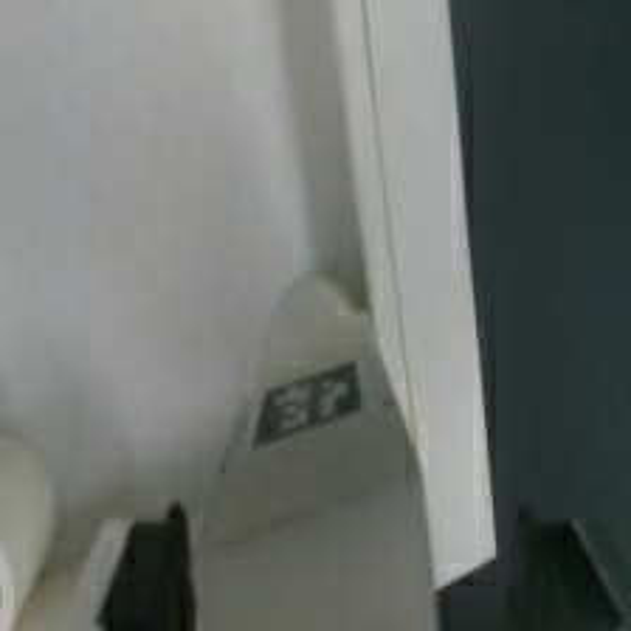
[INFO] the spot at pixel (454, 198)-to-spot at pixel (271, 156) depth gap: 2 cm
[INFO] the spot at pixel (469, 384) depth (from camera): 13 cm
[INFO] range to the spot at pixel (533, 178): 15 cm
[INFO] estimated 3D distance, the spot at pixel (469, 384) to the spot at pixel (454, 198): 3 cm
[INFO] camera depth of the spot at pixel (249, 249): 15 cm
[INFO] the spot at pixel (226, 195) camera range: 15 cm
